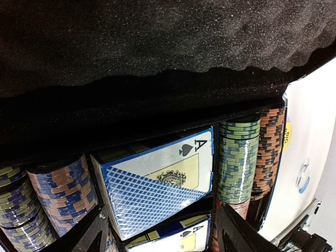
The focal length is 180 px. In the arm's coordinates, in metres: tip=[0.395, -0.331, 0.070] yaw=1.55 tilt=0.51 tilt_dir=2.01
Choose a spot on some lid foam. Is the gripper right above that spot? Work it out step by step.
Lid foam: at (158, 36)
Where the gripper would land: (143, 189)
Gap right in the image ≈ -0.003 m
Gap up in the image ≈ 0.092 m
Image right, in the arm's axes = (cos(yaw), sin(yaw)) = (cos(1.55), sin(1.55)) = (0.021, 1.000)
Image up, in the arm's axes = (-sin(yaw), cos(yaw)) = (-1.000, 0.021)
Move = gap right × image right + gap up × image up = -0.003 × (0.021, 1.000) + 0.092 × (-1.000, 0.021) = (-0.092, -0.001) m
Goal = tip + move = (0.395, -0.331) + (-0.092, -0.001) = (0.303, -0.332) m
Length of the move = √((-0.092)² + (-0.001)²) = 0.092 m
Lined up (within 0.02 m)? 0.092 ≥ 0.02, so no
